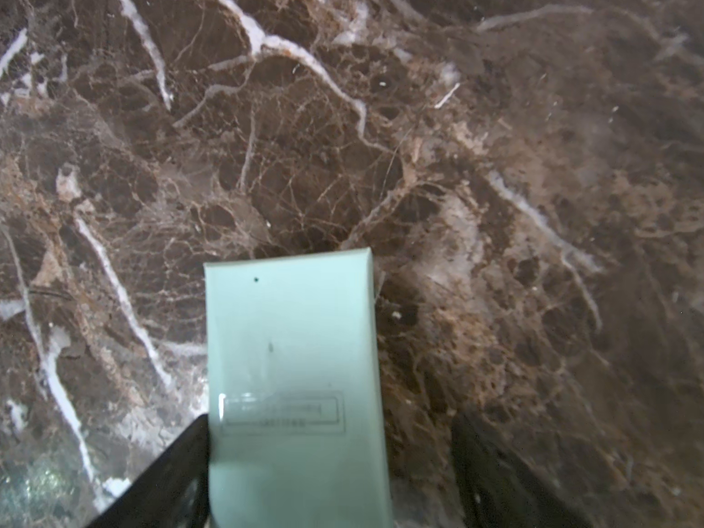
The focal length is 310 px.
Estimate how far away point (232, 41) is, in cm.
13.3
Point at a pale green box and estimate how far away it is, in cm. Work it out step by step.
Position in the image: (296, 412)
Edge pixels: (210, 401), (379, 388)
Span in the image = sqrt((379 - 210)**2 + (401 - 388)**2) = 169 px
Actual span ~ 4.7 cm
Depth = focal length * actual span / span in the image = 310 * 4.7 / 169 = 8.6 cm
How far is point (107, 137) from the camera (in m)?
0.136
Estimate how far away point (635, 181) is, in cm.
10.5
